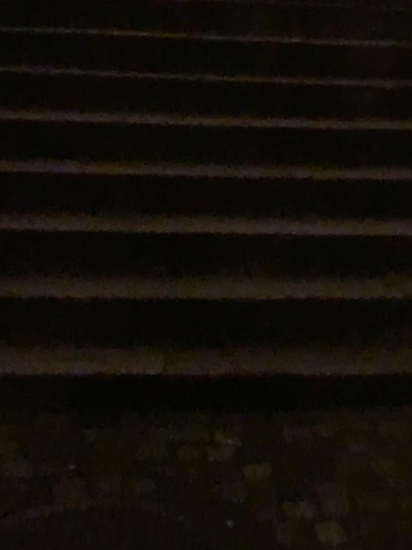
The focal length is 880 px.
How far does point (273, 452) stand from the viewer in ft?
8.31

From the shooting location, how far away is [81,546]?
2.11 meters

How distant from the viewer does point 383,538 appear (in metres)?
2.10

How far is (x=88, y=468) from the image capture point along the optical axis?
245cm

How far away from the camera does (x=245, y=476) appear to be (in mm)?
2418
